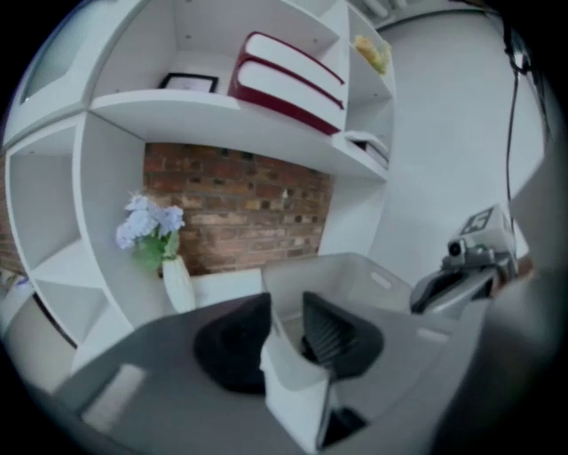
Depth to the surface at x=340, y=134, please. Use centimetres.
It's roughly 21.9 centimetres from the lens.
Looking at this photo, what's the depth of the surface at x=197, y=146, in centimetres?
Maybe 33.3 centimetres.
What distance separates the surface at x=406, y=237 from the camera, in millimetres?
That's 370 millimetres.
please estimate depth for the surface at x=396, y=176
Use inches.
Its depth is about 13.7 inches.
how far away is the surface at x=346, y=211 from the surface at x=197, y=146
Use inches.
Estimated: 23.4 inches.
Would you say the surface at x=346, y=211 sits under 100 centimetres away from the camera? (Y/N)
Y
